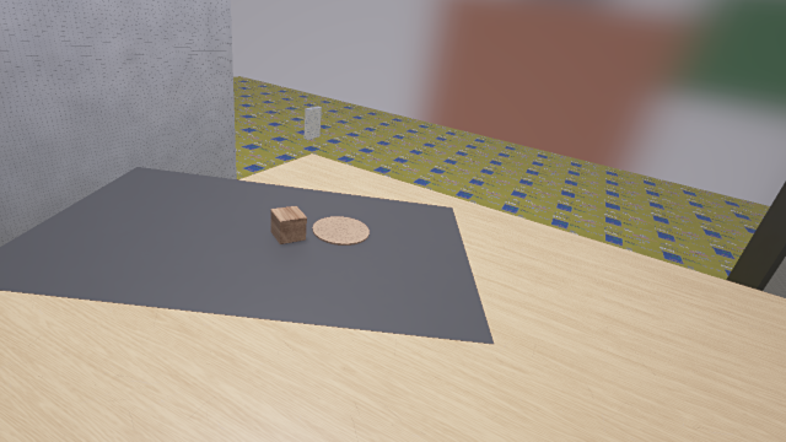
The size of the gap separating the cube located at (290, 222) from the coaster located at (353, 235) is 2 cm.
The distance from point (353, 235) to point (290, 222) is 11 cm.
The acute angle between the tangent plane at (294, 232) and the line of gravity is 0°.
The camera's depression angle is 26°.
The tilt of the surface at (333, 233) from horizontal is 0°.
